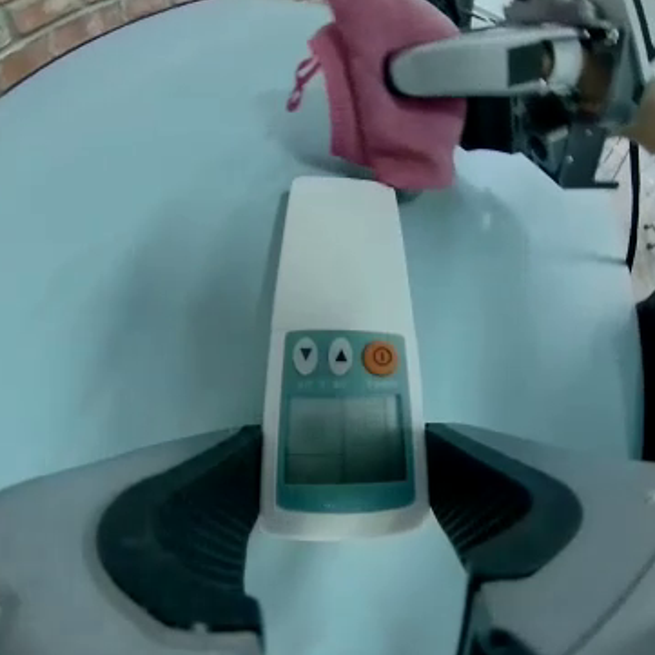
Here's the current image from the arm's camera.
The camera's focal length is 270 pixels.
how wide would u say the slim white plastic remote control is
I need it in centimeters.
~5.4 centimetres.
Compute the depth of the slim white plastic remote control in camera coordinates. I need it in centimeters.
~9.1 centimetres.
